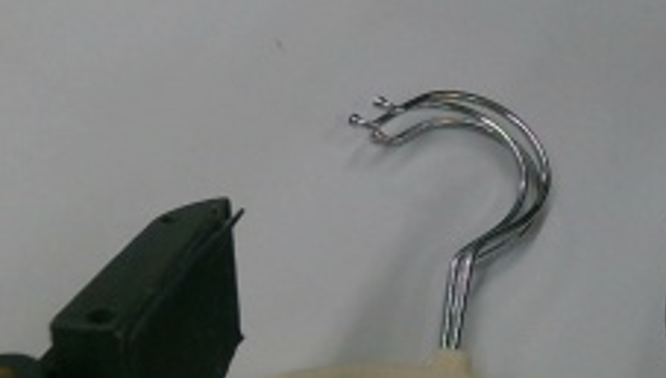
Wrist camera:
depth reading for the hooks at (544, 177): 185 millimetres
